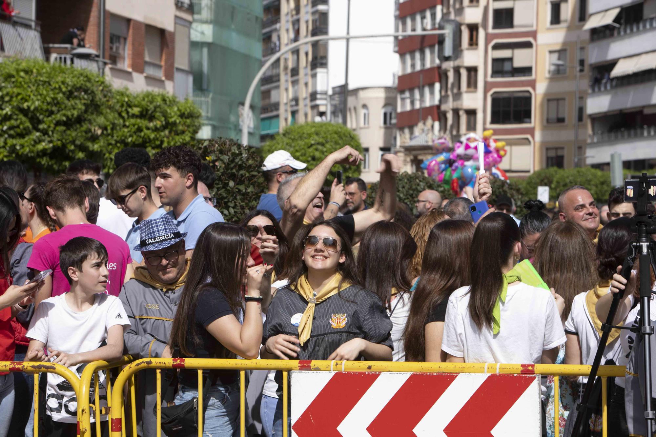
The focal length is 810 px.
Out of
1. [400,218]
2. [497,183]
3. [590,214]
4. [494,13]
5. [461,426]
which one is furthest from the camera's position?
[494,13]

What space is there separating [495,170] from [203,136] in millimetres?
17518

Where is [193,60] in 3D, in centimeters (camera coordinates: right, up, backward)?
(-595, 700, -3572)

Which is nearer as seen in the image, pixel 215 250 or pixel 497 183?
pixel 215 250

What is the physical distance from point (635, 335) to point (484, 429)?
917mm

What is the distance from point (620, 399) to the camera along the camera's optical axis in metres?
4.22

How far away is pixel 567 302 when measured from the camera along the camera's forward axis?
5.46 metres

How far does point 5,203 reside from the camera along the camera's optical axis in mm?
4633

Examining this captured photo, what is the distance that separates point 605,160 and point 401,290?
4855cm

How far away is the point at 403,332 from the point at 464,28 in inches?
2224

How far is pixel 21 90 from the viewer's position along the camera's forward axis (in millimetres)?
19125

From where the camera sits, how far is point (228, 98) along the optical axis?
125 ft

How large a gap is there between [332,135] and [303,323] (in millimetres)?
42090

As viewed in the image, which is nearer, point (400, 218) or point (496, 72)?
point (400, 218)

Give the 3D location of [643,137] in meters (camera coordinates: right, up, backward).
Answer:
(18.02, 4.61, -46.09)

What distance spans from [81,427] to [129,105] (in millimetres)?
19862

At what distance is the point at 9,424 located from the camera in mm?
4730

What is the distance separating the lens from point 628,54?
47.4 m

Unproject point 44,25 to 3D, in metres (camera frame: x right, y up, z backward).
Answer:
(-9.44, 6.44, -26.84)

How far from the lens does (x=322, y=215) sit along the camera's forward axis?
7129 mm

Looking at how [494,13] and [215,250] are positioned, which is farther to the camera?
[494,13]

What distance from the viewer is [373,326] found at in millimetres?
4543

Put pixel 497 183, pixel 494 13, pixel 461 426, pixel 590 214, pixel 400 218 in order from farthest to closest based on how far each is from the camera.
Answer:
pixel 494 13 → pixel 497 183 → pixel 400 218 → pixel 590 214 → pixel 461 426
